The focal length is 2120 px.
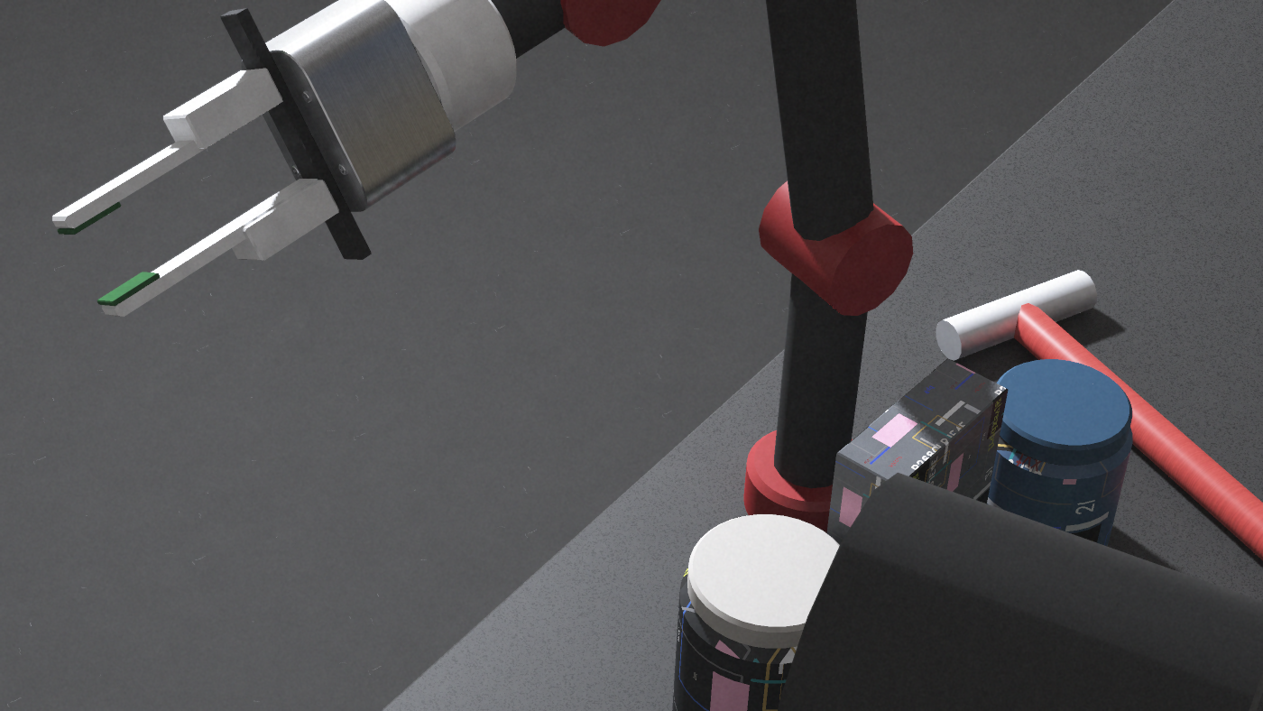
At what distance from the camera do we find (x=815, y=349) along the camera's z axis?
113.7 cm

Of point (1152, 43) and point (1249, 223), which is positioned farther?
point (1152, 43)

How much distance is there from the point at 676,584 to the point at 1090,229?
0.453 metres

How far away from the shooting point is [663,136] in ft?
9.588

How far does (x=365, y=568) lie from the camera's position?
7.443ft

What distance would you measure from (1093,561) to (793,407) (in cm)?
59.1

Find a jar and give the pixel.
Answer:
[746, 611]

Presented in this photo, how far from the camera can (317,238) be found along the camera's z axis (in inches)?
107.07

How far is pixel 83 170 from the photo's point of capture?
111.05 inches

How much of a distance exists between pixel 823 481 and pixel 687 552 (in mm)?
87

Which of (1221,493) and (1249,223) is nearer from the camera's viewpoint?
(1221,493)

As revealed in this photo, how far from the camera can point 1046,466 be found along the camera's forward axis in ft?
3.752

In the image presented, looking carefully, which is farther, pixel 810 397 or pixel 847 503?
pixel 810 397

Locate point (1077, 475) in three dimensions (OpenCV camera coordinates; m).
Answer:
(0.241, 0.065, 1.142)

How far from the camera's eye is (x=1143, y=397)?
132.3cm

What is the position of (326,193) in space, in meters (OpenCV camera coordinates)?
(-0.128, -0.068, 0.890)

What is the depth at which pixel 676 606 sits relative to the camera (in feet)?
3.852

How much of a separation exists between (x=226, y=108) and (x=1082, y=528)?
1.810 feet
